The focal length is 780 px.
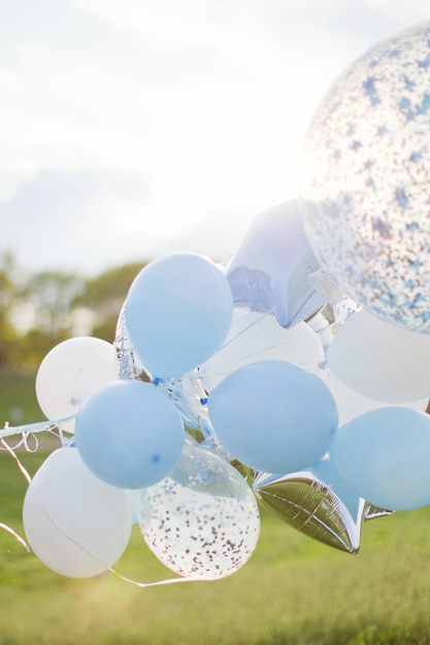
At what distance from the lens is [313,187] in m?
1.17

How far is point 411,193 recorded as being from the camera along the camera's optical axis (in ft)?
3.39

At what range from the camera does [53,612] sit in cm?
302

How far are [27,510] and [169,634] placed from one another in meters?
1.63

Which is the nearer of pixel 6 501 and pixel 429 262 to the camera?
pixel 429 262

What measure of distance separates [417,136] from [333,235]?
0.61ft

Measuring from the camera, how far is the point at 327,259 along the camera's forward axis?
3.90ft

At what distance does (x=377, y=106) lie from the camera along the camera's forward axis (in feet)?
3.52

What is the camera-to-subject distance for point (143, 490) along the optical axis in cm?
152

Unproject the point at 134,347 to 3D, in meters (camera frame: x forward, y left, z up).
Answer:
(1.40, 0.15, -0.05)

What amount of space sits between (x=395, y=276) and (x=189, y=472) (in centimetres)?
59

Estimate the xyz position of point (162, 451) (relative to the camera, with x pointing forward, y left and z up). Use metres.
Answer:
(1.29, 0.09, -0.21)

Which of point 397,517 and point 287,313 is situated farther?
point 397,517

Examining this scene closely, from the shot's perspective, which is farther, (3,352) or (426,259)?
(3,352)

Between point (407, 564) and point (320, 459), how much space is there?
98.7 inches

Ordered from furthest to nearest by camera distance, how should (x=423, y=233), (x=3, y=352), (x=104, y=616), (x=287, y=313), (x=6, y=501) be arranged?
(x=3, y=352), (x=6, y=501), (x=104, y=616), (x=287, y=313), (x=423, y=233)

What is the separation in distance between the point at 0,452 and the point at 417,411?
155 inches

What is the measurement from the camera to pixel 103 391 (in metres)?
1.34

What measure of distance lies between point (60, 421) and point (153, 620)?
5.35 ft

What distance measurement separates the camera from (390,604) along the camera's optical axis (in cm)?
319

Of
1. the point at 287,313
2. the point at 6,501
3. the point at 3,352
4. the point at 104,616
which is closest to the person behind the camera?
the point at 287,313

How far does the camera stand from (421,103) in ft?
3.43

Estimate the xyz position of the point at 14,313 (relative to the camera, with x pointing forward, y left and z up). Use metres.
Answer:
(9.53, 2.46, 0.11)
